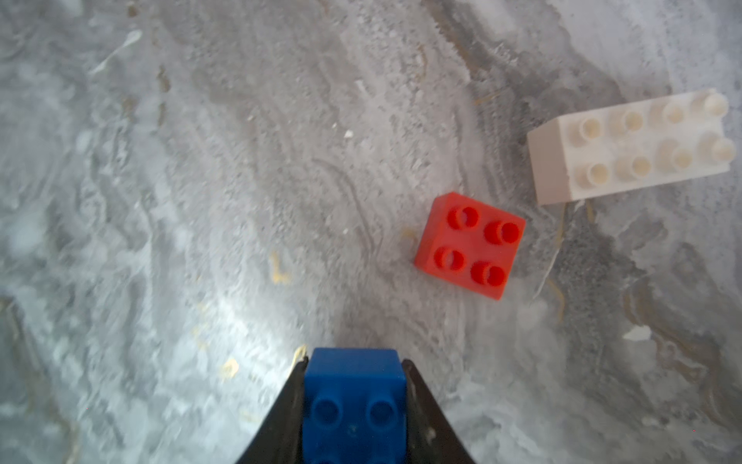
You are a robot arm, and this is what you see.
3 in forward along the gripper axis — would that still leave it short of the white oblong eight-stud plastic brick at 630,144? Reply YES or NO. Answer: NO
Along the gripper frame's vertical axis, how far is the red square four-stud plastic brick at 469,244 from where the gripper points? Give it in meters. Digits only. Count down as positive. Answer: -0.038
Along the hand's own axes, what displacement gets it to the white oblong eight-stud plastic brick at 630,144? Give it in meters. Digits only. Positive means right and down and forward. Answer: 0.103, -0.071, 0.039
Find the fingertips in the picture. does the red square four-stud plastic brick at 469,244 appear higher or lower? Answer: higher
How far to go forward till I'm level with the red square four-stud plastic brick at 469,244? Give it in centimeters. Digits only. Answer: 2.5
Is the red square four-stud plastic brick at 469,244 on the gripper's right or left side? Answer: right
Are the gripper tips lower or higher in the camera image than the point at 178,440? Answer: higher
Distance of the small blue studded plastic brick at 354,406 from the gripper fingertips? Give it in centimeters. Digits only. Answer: 1.9
